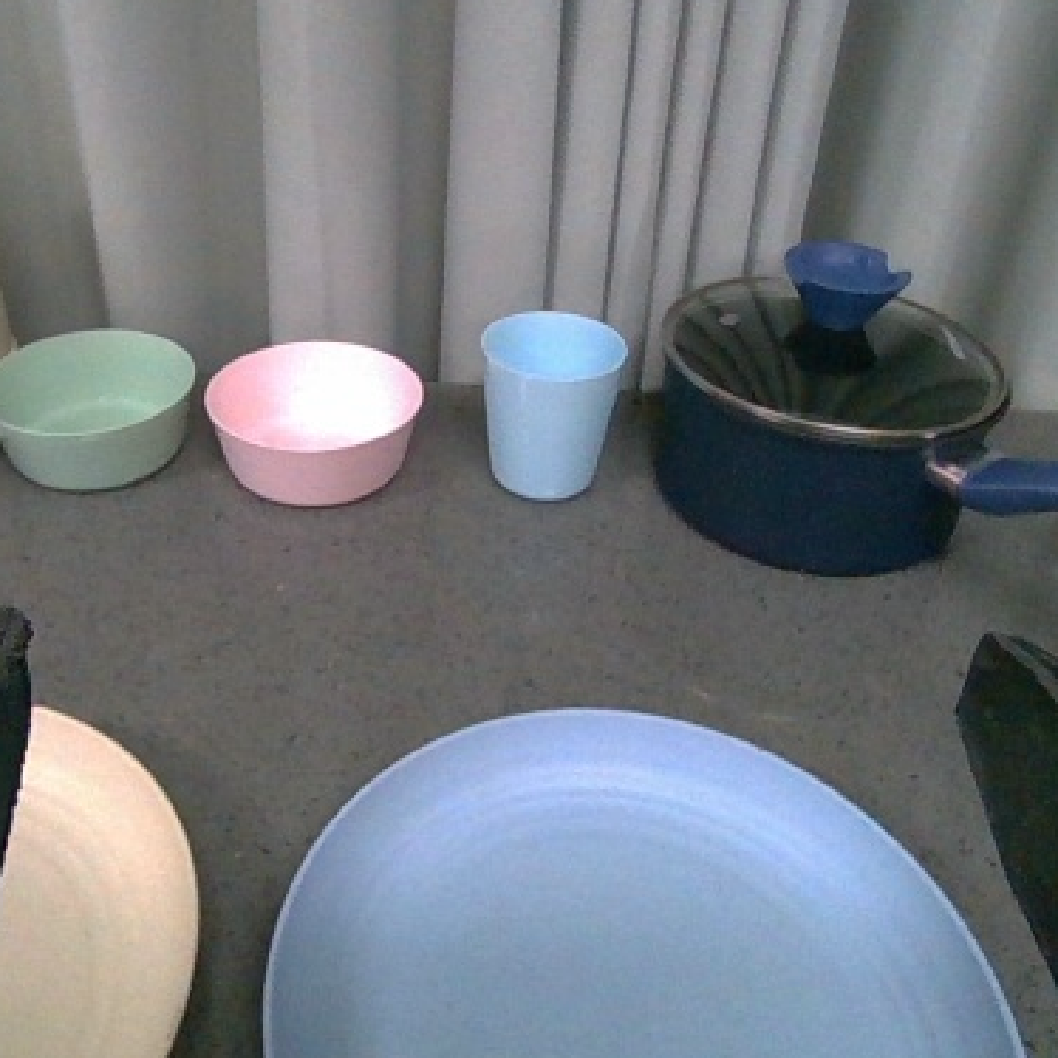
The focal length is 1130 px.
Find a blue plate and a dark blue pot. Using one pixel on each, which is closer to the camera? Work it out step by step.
Blue plate: at (635, 912), depth ≈ 38.4 cm
Dark blue pot: at (835, 425), depth ≈ 50.9 cm
Comparison: 38.4 < 50.9
Closer to the camera: blue plate
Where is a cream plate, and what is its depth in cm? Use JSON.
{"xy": [97, 881], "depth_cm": 38.2}
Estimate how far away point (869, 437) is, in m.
0.50
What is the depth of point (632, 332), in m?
0.69
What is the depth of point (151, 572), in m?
0.55
